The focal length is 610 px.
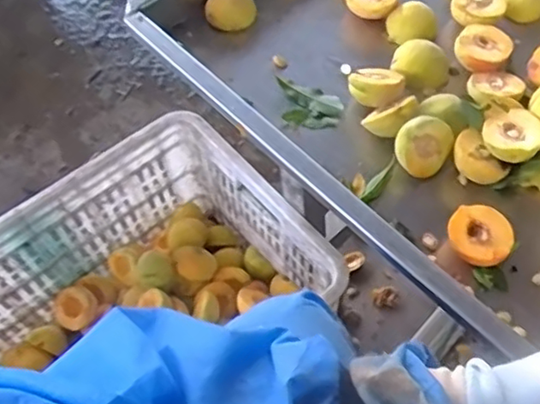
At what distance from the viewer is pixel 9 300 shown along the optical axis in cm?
82.2

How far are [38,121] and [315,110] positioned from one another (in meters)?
0.629

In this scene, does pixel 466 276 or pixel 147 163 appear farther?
pixel 147 163

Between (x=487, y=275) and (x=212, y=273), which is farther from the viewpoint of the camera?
(x=212, y=273)

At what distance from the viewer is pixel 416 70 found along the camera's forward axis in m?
0.670

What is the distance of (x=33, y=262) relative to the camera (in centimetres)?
80.4

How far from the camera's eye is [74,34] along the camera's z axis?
3.978ft

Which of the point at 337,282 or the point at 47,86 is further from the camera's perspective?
the point at 47,86

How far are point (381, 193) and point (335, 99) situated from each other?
12.0 cm

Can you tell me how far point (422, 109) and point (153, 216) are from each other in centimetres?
46.9

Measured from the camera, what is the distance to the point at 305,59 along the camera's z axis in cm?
71.5

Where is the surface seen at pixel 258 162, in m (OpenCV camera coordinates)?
(-0.019, -0.070, 1.078)

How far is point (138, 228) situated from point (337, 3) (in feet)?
1.437

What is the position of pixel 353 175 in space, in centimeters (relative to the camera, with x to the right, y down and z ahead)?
(8.7, -2.8, 63.3)

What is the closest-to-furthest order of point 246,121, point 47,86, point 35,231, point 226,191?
point 246,121, point 35,231, point 226,191, point 47,86

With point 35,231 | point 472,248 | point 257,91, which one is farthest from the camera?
point 35,231

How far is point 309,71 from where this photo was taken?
710 mm

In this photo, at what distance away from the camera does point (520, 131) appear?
567 mm

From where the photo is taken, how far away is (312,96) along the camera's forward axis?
67.2cm

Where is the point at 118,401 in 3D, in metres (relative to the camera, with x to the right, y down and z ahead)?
(-0.076, 0.100, 0.312)

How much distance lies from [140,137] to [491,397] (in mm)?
588

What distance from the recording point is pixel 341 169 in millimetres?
637

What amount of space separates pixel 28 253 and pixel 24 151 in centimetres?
36.2
